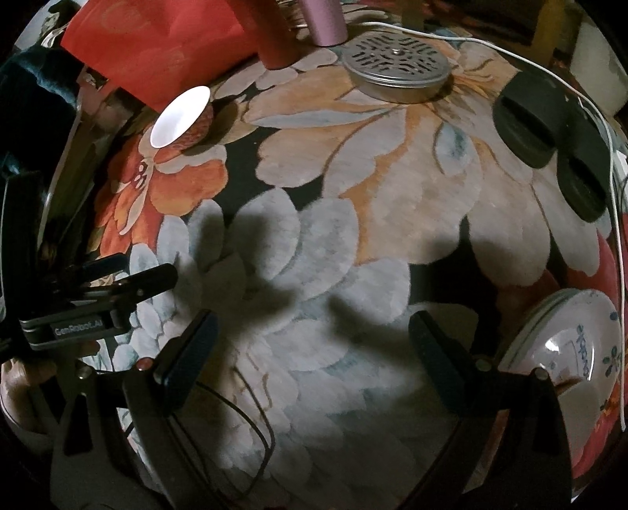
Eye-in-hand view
Query: What's the camera's distance to point (510, 246)?
a) 27.5 centimeters
b) 6.5 centimeters
c) 17.0 centimeters
d) 10.5 centimeters
Result: c
Query: Find out if point (204, 246) is farther than 10 centimeters from the camera
a) Yes
b) No
Result: a
Query: I'd like the distance from the camera to point (373, 65).
a) 11.0 centimeters
b) 21.2 centimeters
Result: b
